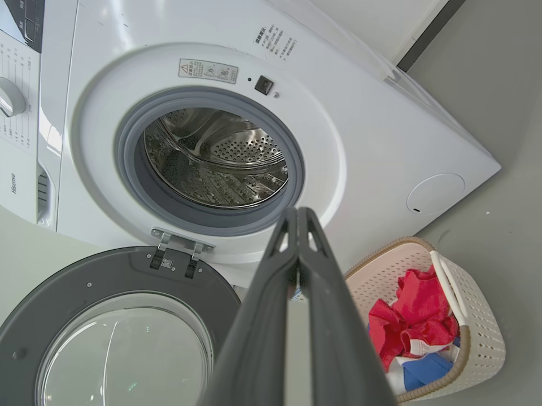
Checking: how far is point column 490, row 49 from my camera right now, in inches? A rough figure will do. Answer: Maybe 25 in.
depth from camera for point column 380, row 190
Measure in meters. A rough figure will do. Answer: 0.52 m.
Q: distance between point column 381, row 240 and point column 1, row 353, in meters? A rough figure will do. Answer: Approximately 0.74 m.
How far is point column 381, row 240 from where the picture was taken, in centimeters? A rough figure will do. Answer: 62 cm, roughly.
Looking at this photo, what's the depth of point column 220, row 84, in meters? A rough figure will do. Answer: 0.41 m or so.
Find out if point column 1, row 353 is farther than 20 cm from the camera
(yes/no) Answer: yes
